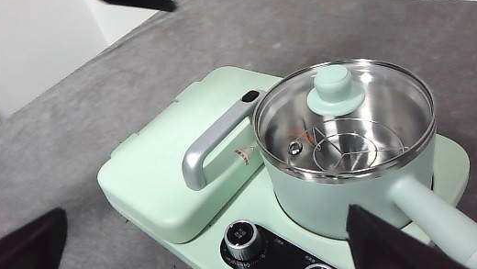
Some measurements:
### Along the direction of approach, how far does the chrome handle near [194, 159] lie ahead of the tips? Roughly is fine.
The remaining forward travel before the fingers are even with the chrome handle near [194, 159] is 28 cm.

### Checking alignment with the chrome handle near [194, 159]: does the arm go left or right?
The lateral correction needed for the chrome handle near [194, 159] is to the left.

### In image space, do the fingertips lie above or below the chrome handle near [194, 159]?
In the 2D image, the fingertips are below the chrome handle near [194, 159].

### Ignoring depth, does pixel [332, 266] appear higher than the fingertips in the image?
No.

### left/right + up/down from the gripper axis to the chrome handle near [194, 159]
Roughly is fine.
The alignment correction needed for the chrome handle near [194, 159] in the gripper's frame is 1 cm to the left and 12 cm down.

